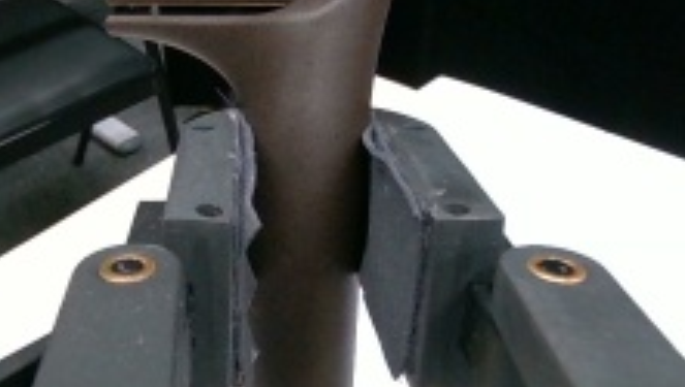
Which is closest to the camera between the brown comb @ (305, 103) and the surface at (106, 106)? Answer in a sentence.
The nearer to the camera, of the brown comb @ (305, 103) and the surface at (106, 106), is the brown comb @ (305, 103).
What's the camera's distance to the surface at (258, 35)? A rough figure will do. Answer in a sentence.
The surface at (258, 35) has a depth from the camera of 97 millimetres.
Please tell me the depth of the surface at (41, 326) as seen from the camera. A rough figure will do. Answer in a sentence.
The camera sees the surface at (41, 326) at a depth of 340 millimetres.
